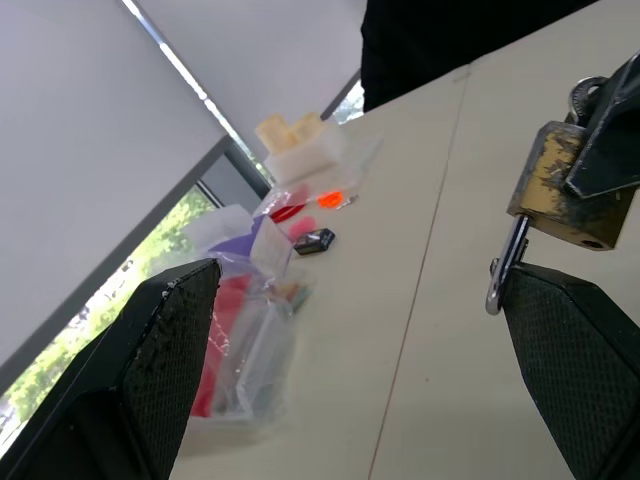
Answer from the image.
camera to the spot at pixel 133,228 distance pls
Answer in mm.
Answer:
706 mm
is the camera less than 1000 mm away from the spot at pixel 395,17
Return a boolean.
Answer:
true
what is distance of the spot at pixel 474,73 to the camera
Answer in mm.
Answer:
611 mm
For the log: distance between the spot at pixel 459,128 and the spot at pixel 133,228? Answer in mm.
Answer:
564 mm
